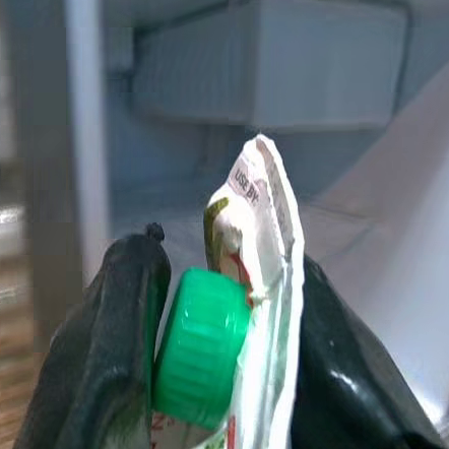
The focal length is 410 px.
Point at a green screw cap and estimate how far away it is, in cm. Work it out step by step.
Pixel: (245, 308)
Edges: (184, 421), (218, 274)
Apparent size = sqrt((218 - 184)^2 + (421 - 274)^2) = 151 px
Physical size ≈ 2.7 cm
Distance from the camera = focal length * physical size / apparent size = 410 * 2.7 / 151 = 7.3 cm
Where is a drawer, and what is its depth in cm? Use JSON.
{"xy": [265, 59], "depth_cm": 31.8}
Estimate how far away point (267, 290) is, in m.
0.07
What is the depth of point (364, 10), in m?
0.33
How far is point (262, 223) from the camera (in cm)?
8.2
